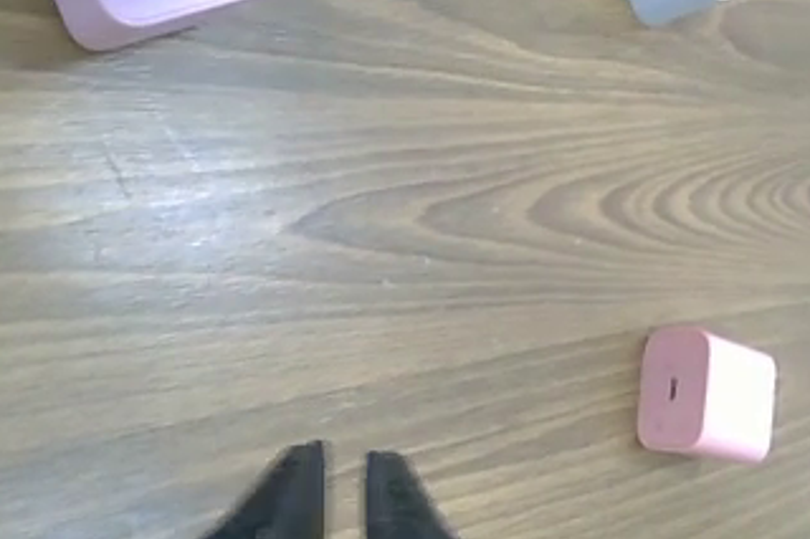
Tell me the width of the pink block in the real world. Give it in m. Roughly is fine.

roughly 0.05 meters

what is distance of the pink block to the camera
Give it in m. Roughly is fine.

The depth is 0.33 meters.

